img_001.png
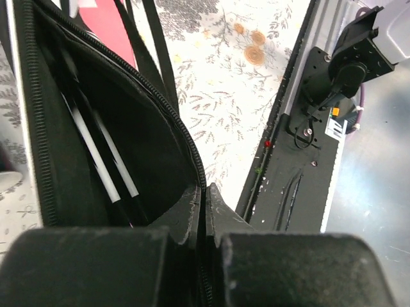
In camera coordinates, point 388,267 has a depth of 42 centimetres.
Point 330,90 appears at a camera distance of 40 centimetres.
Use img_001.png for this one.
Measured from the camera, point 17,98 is 31 centimetres away.
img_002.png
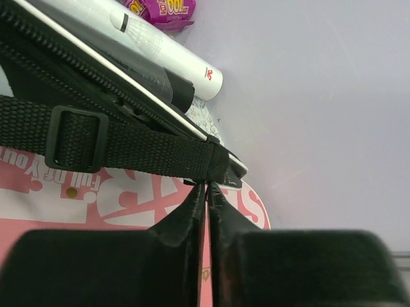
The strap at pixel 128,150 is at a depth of 11 centimetres.
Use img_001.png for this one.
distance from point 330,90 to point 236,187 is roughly 22 centimetres
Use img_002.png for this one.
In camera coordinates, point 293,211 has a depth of 54 centimetres.
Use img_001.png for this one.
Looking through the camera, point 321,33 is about 50 centimetres away.
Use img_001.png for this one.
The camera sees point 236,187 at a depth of 37 centimetres.
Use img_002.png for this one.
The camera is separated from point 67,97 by 12 centimetres.
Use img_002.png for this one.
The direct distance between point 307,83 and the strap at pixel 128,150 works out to 40 centimetres.
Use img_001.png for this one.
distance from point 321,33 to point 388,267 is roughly 45 centimetres
